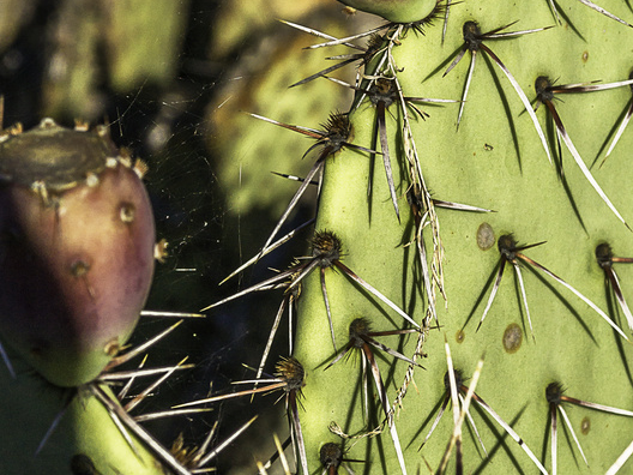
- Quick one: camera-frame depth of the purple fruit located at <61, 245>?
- 36.5 cm
